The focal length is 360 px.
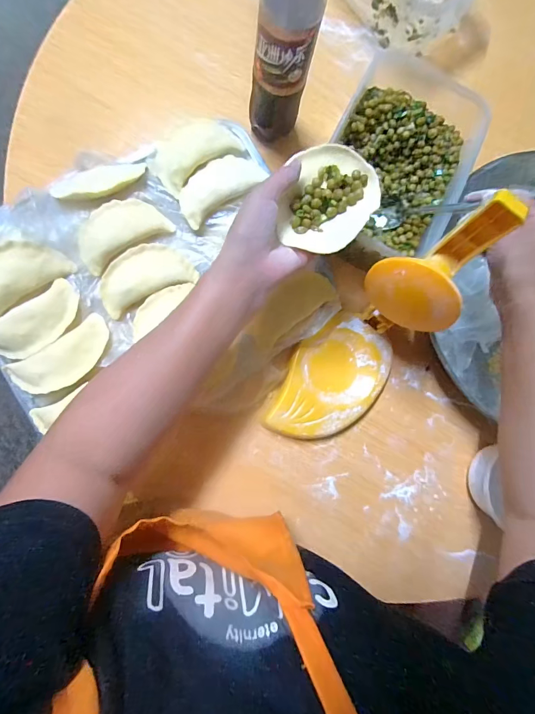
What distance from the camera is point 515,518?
0.340 meters

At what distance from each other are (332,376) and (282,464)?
0.125 m

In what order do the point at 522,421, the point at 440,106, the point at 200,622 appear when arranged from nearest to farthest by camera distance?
the point at 200,622 → the point at 522,421 → the point at 440,106

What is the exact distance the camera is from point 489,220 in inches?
12.07

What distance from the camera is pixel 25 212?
392 mm

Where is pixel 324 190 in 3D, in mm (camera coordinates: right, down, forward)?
(54, -159, 342)

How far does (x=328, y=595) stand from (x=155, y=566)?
0.132m

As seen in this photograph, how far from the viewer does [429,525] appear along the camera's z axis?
1.489ft

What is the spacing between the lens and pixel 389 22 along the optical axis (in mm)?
485

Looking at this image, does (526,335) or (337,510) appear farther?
(337,510)

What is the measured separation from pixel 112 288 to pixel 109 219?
7.6cm

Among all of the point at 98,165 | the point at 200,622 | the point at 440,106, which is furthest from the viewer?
the point at 440,106

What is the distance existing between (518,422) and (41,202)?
555 mm

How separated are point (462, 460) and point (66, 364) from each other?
0.490 m

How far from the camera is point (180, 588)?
0.240 metres

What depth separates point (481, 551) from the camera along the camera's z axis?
0.451 m

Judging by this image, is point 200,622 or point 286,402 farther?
point 286,402

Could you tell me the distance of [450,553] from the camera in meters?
0.451

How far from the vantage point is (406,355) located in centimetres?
47.0

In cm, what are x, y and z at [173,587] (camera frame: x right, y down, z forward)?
(-6.3, 15.3, 23.7)

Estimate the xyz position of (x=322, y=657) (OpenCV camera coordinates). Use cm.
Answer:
(3.2, 17.5, 20.8)

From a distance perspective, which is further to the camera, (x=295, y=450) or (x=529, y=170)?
(x=529, y=170)

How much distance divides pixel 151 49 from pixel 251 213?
0.332m
